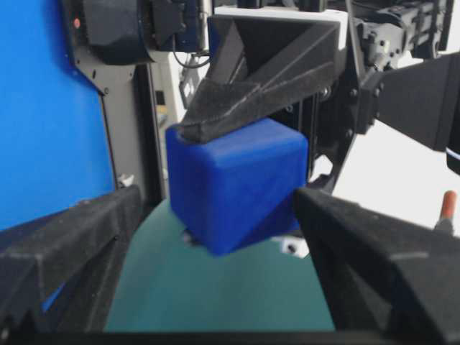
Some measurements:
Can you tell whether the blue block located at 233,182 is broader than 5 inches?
No
